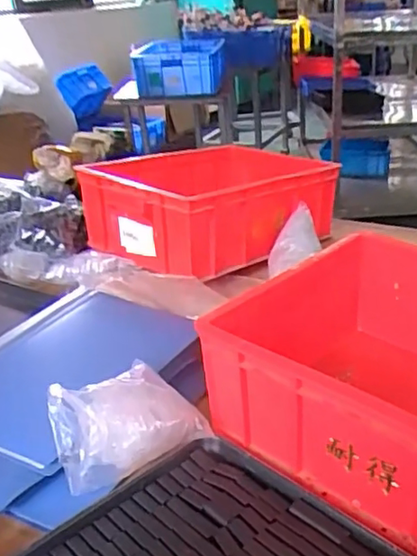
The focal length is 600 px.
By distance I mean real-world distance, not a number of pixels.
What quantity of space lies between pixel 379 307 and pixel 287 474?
291 mm

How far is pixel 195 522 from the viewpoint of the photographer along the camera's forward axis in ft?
1.818

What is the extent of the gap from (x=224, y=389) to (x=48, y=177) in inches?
36.73

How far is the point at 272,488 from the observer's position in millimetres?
584

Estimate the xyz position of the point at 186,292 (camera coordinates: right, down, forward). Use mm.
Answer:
(-31, 24, 931)

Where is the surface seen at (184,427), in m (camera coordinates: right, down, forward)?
(-0.025, 0.158, 0.627)

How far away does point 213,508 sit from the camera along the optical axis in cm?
56.5

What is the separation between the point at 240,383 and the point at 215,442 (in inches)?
3.46

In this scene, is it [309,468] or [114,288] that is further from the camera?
[114,288]

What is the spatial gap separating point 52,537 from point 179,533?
0.120 metres

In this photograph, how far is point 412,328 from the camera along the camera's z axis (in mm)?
770

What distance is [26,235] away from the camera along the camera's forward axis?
112.1 centimetres

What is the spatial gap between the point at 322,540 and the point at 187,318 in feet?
1.340

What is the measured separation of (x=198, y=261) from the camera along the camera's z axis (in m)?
0.994

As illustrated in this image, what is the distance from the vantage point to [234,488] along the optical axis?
1.936ft

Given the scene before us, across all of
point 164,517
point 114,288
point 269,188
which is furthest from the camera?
point 269,188

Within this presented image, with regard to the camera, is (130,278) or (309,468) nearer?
(309,468)

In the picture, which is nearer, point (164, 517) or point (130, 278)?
point (164, 517)

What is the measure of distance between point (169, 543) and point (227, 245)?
1.807ft

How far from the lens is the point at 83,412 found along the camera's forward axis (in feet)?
1.958

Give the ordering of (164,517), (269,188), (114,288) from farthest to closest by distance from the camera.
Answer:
(269,188)
(114,288)
(164,517)

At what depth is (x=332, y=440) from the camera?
0.539 metres

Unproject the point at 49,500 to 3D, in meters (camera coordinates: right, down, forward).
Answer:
(-0.162, 0.227, 0.609)
